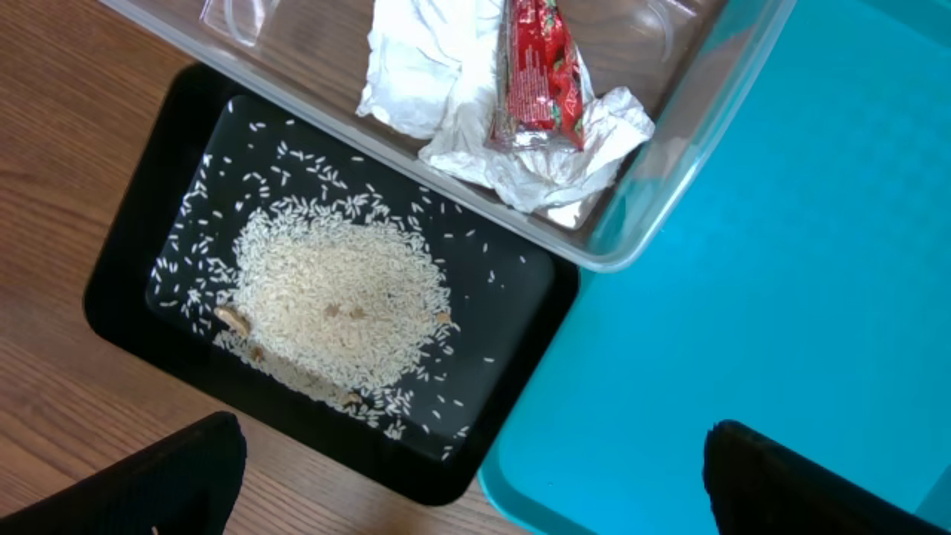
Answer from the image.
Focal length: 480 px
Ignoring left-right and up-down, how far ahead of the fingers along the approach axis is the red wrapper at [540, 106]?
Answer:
Approx. 20.4 centimeters.
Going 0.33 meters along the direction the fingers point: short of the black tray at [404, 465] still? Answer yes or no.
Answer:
No
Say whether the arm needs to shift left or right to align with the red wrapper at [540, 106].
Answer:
Right, I think.
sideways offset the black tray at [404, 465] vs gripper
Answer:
Best guess: 4.9 centimeters to the left.
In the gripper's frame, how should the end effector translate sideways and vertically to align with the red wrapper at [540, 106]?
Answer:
You'd move 3.5 centimeters to the right and 3.6 centimeters up.
